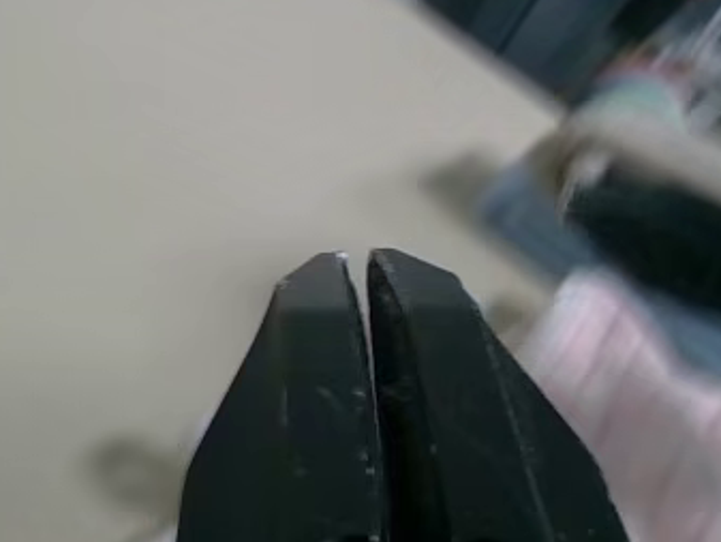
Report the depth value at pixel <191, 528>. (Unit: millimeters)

approx. 61 millimeters

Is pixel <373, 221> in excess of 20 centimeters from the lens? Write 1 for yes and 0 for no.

1

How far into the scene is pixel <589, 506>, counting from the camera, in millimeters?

approx. 66 millimeters

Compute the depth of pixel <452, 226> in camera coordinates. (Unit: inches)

approx. 16.3 inches

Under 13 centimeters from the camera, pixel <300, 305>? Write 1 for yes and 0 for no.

1

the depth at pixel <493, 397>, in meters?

approx. 0.071 meters

